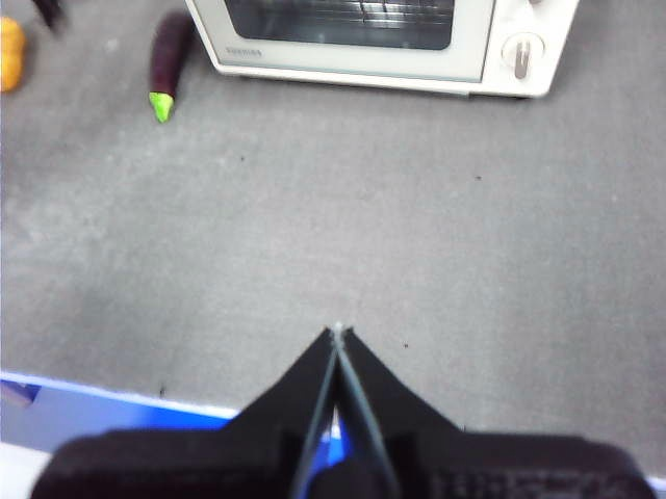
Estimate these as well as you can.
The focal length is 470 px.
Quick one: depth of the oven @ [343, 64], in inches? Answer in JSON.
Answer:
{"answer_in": 19.5}
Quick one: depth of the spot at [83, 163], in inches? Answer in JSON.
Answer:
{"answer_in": 20.6}
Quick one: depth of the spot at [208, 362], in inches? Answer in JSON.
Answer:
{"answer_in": 15.8}
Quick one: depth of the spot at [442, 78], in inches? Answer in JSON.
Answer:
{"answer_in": 18.9}
